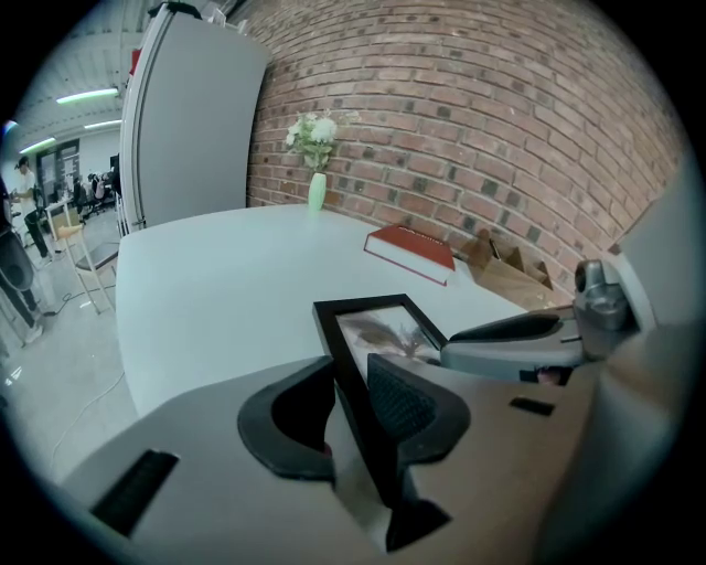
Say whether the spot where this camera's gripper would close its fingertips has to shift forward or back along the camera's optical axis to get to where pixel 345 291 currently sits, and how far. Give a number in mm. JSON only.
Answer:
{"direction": "forward", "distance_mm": 86}

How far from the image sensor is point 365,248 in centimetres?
31.9

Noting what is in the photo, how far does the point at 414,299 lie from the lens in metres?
0.22

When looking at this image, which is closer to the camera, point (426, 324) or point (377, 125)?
point (426, 324)

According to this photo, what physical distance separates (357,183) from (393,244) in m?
0.34

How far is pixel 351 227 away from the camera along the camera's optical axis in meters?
0.45

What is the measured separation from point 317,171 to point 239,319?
0.54 metres

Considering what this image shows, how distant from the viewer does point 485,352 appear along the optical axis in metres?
0.08

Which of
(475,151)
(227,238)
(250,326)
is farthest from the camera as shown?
(475,151)

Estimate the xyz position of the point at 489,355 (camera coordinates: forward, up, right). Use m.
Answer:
(0.075, -0.045, 0.081)

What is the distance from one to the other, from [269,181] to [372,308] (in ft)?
2.69

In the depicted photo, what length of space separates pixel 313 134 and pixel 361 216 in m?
0.31

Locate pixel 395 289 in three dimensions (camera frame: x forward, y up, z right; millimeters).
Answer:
(227, -16, 62)

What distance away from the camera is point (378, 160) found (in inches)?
17.94

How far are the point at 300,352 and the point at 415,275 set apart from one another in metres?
0.23

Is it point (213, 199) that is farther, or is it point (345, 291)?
point (213, 199)

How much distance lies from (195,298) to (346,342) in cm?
15.1

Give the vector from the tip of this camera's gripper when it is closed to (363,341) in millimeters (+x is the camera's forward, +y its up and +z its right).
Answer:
(17, 3, 2)

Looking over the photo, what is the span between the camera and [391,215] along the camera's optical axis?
0.51 m

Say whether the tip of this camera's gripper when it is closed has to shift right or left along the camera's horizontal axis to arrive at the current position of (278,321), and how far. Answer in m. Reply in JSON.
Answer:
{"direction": "left", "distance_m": 0.071}

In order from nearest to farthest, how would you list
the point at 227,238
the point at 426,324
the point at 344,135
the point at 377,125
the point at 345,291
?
the point at 426,324 < the point at 345,291 < the point at 227,238 < the point at 377,125 < the point at 344,135

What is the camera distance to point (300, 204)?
0.59 meters

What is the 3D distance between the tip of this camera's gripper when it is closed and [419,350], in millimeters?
56

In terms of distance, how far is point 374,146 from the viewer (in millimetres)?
442

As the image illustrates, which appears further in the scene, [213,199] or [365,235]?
[213,199]

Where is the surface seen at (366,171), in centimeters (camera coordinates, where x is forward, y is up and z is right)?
(48.7, 34.9, 5.2)

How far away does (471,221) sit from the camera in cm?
40.2
